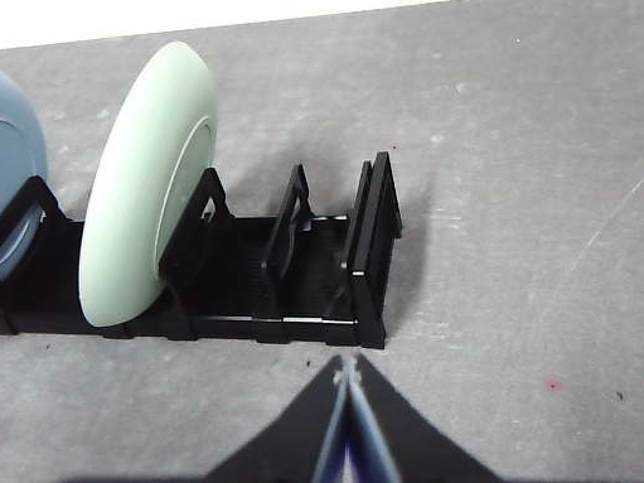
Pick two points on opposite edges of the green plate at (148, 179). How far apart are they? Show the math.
Actual size ≈ 17.9 cm
Edge pixels: (92, 323), (197, 55)
Size in the image = sqrt((197 - 92)^2 + (323 - 55)^2) = 288 px
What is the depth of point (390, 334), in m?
0.394
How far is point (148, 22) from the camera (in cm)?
81.2
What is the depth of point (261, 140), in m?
0.582
